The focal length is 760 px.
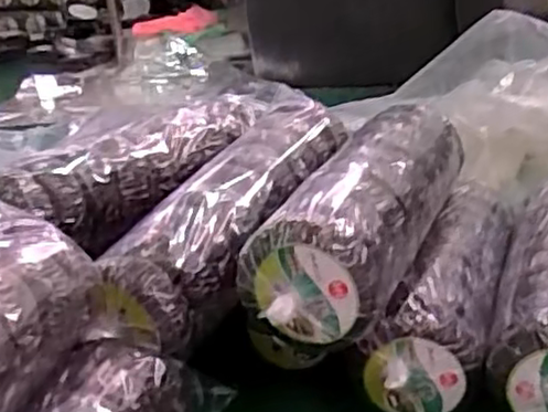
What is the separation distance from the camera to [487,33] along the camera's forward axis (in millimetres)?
2595

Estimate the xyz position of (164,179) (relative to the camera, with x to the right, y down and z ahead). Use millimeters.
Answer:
(-194, -47, 1361)

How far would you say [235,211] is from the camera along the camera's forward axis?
1.206 metres

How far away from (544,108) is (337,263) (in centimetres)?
116.7

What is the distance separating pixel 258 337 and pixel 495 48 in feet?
5.655

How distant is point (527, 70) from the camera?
243.0cm

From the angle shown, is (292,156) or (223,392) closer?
(223,392)

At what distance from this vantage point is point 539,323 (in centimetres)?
101.3

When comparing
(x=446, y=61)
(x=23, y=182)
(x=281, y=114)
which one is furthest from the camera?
(x=446, y=61)

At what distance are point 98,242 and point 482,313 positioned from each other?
0.634 m

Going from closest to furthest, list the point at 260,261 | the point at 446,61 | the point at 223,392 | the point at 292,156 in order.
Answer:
the point at 260,261
the point at 223,392
the point at 292,156
the point at 446,61

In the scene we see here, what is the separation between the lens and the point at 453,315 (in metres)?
1.062

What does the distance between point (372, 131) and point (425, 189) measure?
0.160 m

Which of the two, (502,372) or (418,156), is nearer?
(502,372)

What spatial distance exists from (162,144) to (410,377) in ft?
2.125

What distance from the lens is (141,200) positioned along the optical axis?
4.352 ft

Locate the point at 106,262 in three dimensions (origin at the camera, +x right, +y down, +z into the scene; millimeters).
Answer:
(-235, 79, 1081)

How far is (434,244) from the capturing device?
48.48 inches

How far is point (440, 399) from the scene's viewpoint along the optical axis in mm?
1061

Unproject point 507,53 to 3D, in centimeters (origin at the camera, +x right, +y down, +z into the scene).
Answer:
(78.5, -51.1, 253.0)

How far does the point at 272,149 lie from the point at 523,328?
1.809 ft

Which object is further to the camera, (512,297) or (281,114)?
(281,114)

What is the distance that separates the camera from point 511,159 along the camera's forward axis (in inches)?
80.41
